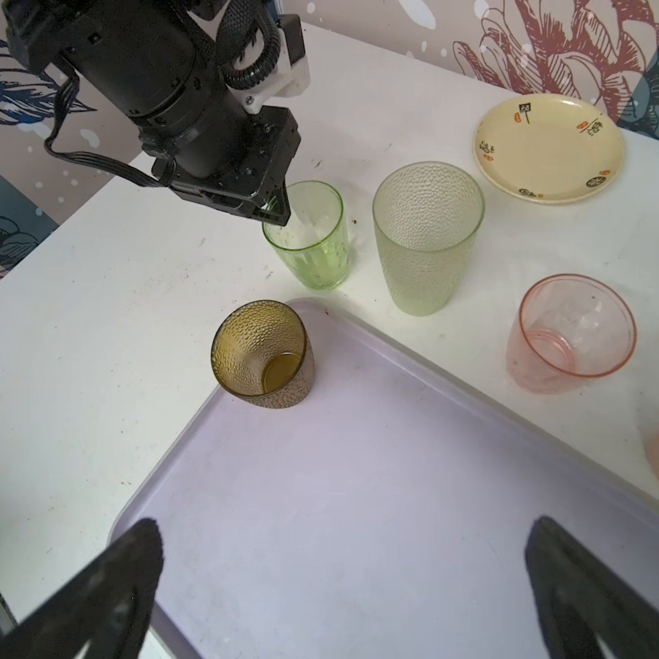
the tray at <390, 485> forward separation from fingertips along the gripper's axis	6 in
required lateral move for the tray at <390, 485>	Right
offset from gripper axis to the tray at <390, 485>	Right: 1 in, then down: 6 in
